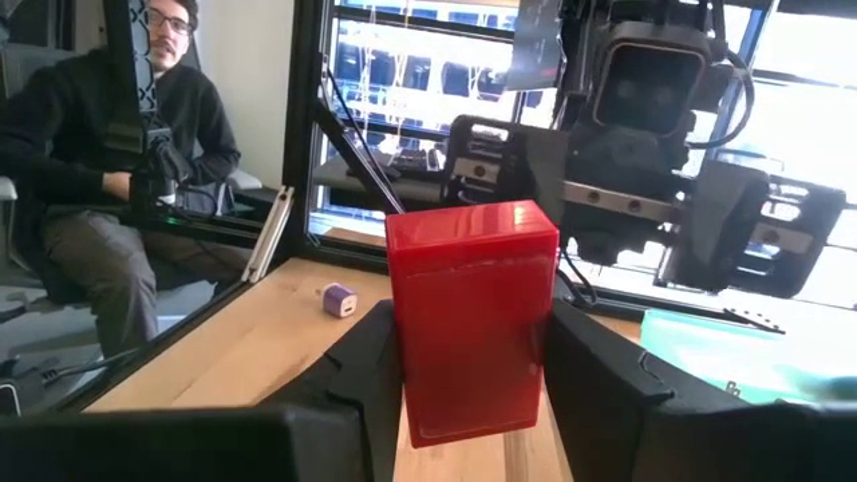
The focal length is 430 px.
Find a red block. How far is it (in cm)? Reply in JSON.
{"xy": [472, 255], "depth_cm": 8.5}
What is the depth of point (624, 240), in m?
0.228
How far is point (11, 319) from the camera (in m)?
1.686
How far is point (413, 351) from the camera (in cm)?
9.3
